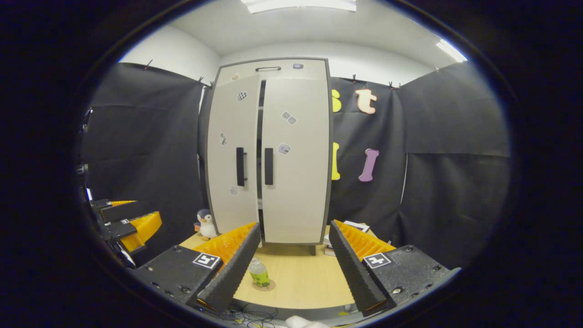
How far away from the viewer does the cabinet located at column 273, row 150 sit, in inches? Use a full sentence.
From where the picture was taken, the cabinet located at column 273, row 150 is about 20.1 inches away.
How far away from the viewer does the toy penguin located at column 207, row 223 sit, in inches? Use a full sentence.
From where the picture was taken, the toy penguin located at column 207, row 223 is about 26.1 inches away.
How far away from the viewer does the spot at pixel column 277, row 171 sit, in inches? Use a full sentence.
From where the picture was taken, the spot at pixel column 277, row 171 is about 20.5 inches away.
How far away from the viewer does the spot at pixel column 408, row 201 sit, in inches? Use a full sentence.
From where the picture was taken, the spot at pixel column 408, row 201 is about 35.1 inches away.
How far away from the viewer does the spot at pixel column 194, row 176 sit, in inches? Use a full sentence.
From where the picture was taken, the spot at pixel column 194, row 176 is about 42.3 inches away.
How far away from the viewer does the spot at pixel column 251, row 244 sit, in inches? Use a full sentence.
From where the picture was taken, the spot at pixel column 251, row 244 is about 4.4 inches away.
